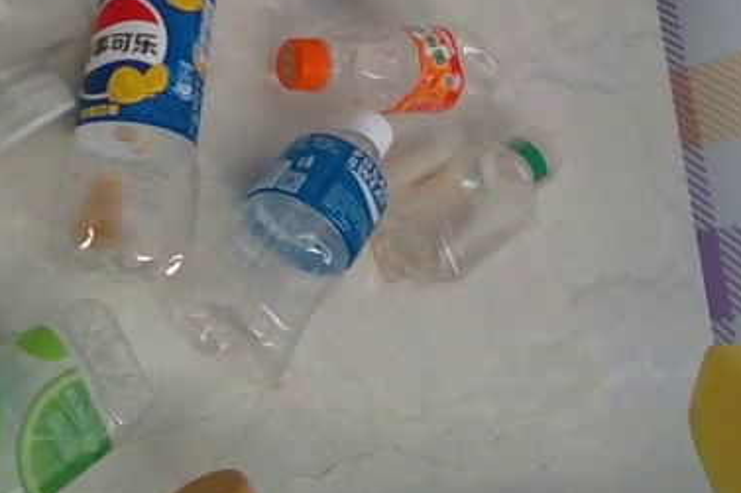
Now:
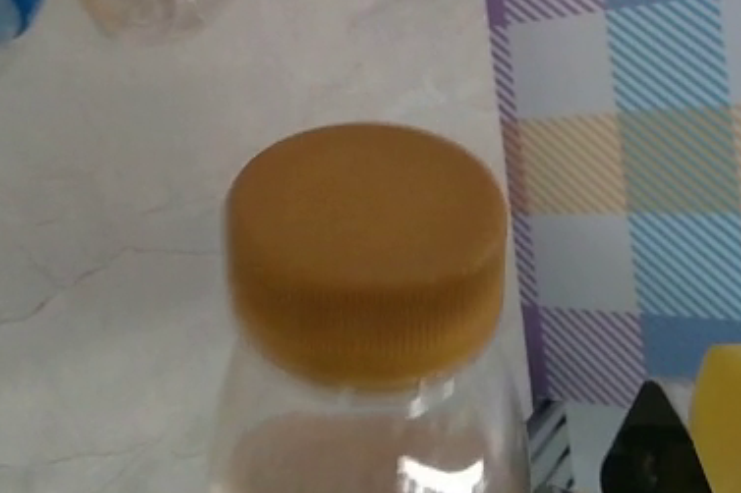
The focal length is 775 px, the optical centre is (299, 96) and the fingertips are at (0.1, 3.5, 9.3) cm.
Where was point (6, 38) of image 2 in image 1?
[341, 271]
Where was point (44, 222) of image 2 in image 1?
[335, 409]
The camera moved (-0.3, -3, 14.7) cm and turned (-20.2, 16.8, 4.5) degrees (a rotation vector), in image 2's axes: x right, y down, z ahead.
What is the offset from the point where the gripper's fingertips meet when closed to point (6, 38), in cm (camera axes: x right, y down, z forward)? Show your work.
Match in image 1: (341, 271)
Lens distortion: small
Without the rotation = (341, 271) rotated by (20.2, -16.8, -4.5) degrees = (112, -1)
Disparity in x = 112 - 6 = 106 px
Pixels from centre = 112 - 299 = -187 px
Depth = (focal length * move right - pixels from centre * move ahead) / disparity = (775 * (-0.3) - (-187) * 14.7) / 106 = (-232.5 - (-2748.9)) / 106 = 2516.4 / 106 = 23.7 cm
Right of the camera = (x - centre x) * depth / focal length = (6 - 299) * 23.7 / 775 = -9.0 cm
Down from the camera = (y - centre y) * depth / focal length = (38 - 96) * 23.7 / 775 = -1.8 cm
From the fingertips = (right, down, depth) - fingertips = (-9.0, -1.8, 23.7) - (0.1, 3.5, 9.3) = (-9.1, -5.3, 14.4) cm
Would the fingertips close on that exact spot? no
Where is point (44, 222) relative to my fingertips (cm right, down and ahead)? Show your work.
Match in image 1: (335, 409)
Lens distortion: small
Without the rotation = (335, 409) rotated by (20.2, -16.8, -4.5) degrees = (121, 128)
Disparity in y = 128 - 222 = -94 px
Pixels from centre = 128 - 96 = 32 px
Depth = (focal length * move down - pixels from centre * move ahead) / disparity = (775 * (-3) - 32 * 14.7) / (-94) = (-2325 - 470.4) / (-94) = -2795.4 / (-94) = 29.7 cm
Right of the camera = (x - centre x) * depth / focal length = (44 - 299) * 29.7 / 775 = -9.8 cm
Down from the camera = (y - centre y) * depth / focal length = (222 - 96) * 29.7 / 775 = 4.8 cm
From the fingertips = (right, down, depth) - fingertips = (-9.8, 4.8, 29.7) - (0.1, 3.5, 9.3) = (-9.9, 1.3, 20.4) cm
Would the fingertips close on that exact spot? no
